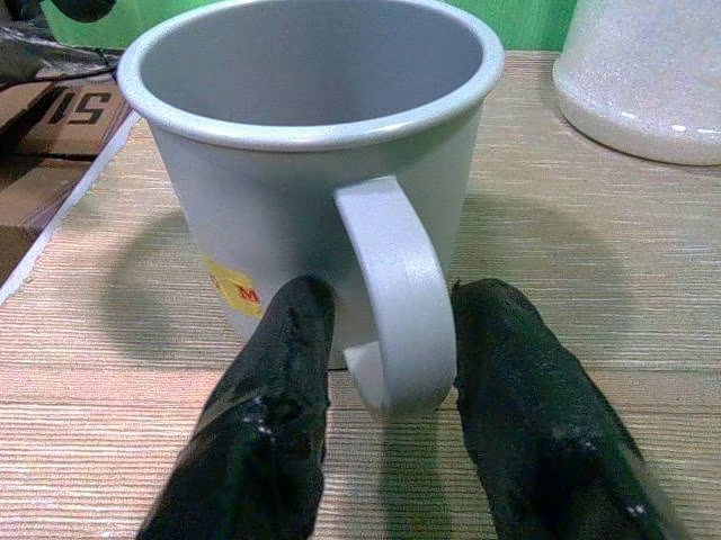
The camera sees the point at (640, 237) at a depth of 17.3 cm.
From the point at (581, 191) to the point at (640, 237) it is 3.1 cm.
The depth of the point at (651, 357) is 13.8 cm.
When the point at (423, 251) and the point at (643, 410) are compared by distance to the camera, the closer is the point at (423, 251).
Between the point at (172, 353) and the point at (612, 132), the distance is 20.6 cm.
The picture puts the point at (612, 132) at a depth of 20.8 cm.
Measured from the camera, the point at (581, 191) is 19.3 cm away.
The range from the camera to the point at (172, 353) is 14.5 cm.
